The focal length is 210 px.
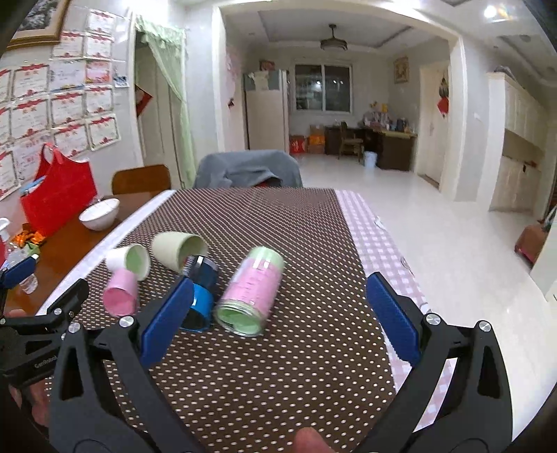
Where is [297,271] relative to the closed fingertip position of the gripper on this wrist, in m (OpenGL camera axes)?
(0.032, -0.066, -0.256)

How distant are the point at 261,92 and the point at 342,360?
12.830ft

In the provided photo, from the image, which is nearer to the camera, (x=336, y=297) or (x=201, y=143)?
(x=336, y=297)

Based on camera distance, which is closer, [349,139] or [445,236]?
[445,236]

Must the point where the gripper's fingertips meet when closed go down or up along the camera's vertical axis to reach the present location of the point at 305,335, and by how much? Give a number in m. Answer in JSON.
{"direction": "down", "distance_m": 0.130}

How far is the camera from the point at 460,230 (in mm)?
1669

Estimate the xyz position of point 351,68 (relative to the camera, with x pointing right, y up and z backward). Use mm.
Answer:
(1638, 3333, -3877)

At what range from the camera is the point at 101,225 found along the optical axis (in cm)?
52.1

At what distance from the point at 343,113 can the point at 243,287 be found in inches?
198.77

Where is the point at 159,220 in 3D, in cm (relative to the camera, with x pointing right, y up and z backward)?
(-35.8, -1.6, -57.5)

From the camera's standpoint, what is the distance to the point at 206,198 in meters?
0.69

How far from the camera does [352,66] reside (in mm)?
3842

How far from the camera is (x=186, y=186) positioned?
240.8cm

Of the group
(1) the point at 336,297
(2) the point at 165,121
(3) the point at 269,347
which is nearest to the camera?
(3) the point at 269,347

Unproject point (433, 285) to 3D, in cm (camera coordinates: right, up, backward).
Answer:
(106.8, -48.3, -114.5)

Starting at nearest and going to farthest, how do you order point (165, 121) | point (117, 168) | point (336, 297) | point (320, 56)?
point (336, 297), point (117, 168), point (165, 121), point (320, 56)

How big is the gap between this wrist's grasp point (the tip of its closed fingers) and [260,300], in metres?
0.15

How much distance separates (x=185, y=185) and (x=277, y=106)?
2.15m

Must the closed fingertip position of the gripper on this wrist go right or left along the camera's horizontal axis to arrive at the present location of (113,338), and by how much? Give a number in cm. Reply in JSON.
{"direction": "left", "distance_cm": 5.9}

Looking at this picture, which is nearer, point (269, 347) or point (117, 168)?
point (269, 347)

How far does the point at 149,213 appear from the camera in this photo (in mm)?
619

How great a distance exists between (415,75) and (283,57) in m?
2.81

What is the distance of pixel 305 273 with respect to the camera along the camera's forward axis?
14.83 inches

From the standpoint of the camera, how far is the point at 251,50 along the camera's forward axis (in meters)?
3.57

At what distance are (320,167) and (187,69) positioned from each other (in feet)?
8.51

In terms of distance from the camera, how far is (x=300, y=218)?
1.826ft

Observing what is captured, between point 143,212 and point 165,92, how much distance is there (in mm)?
1997
